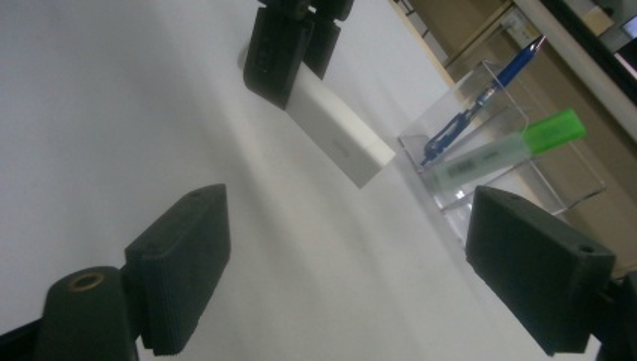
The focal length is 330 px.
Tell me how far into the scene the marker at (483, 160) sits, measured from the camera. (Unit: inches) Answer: 10.3 inches.
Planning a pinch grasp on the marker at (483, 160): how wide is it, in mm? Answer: 22 millimetres.
